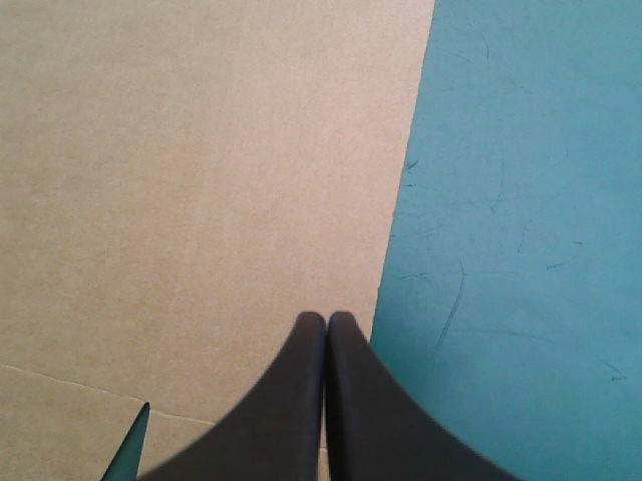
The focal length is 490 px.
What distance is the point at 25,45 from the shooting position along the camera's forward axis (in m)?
0.283

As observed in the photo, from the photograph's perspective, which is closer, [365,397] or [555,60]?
[365,397]

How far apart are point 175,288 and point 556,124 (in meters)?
0.211

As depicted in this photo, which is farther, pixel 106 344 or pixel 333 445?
pixel 106 344

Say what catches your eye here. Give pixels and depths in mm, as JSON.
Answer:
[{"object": "lid", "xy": [201, 181], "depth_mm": 262}]

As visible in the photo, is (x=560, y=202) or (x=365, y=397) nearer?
(x=365, y=397)

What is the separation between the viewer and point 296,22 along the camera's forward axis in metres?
0.273

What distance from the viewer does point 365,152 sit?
0.258m

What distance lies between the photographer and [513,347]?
23.7cm

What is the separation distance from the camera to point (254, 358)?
24.5 centimetres

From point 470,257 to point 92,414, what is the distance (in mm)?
202

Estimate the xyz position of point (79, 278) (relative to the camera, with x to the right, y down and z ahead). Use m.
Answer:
(-0.124, 0.032, 0.258)

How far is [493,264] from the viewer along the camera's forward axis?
0.244 meters

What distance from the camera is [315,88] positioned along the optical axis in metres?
0.266

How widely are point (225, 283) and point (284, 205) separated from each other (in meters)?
0.050

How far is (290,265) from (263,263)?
0.014 m

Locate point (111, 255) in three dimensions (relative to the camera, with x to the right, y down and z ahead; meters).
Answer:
(-0.108, 0.020, 0.259)

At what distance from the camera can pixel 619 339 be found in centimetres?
23.3
